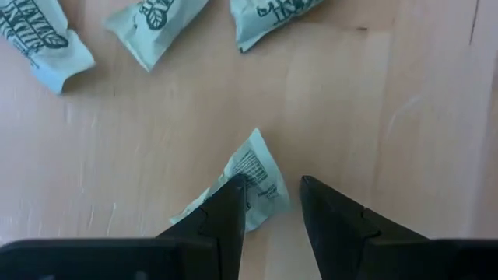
**Okay so which is closer to the fingers, the pale green Stevia sachet at column 260, row 15 or the pale green-and-white paper sachet at column 35, row 31?
Options: the pale green Stevia sachet | the pale green-and-white paper sachet**
the pale green Stevia sachet

